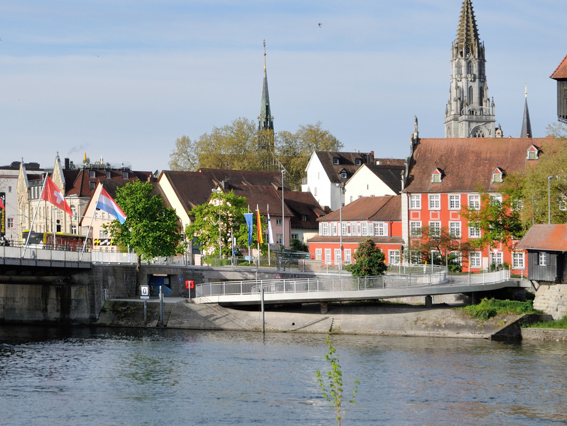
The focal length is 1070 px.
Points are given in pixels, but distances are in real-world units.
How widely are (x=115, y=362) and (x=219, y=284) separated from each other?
76.9 ft

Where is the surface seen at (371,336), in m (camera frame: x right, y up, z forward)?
(5.62, -7.91, 69.20)

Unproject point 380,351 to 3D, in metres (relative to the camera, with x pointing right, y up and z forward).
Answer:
(5.37, -7.63, 59.51)

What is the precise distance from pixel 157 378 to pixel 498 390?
14.7 meters

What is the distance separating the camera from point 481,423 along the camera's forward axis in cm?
3601

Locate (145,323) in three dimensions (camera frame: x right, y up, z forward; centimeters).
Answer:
(-992, -794, 7664)

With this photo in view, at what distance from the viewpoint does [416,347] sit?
6225cm

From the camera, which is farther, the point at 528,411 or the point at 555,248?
the point at 555,248

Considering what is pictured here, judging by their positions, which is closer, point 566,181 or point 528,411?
point 528,411

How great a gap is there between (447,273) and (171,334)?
67.3 ft

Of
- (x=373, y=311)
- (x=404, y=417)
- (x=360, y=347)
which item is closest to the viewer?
(x=404, y=417)

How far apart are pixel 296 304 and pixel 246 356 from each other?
64.7 ft

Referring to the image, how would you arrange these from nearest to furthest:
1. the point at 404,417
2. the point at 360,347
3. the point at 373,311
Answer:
1. the point at 404,417
2. the point at 360,347
3. the point at 373,311

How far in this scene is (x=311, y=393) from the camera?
4338 cm

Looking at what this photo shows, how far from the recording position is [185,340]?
66.9 m

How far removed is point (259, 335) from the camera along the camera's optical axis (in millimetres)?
70449

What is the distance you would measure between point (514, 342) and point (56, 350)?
90.0ft

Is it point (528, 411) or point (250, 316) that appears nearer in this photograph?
point (528, 411)

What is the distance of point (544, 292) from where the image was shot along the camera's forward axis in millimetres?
70465

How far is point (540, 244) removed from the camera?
232ft

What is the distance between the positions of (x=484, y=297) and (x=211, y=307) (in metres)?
19.4

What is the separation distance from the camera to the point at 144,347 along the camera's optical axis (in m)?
62.5

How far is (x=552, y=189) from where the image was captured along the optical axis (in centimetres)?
8018
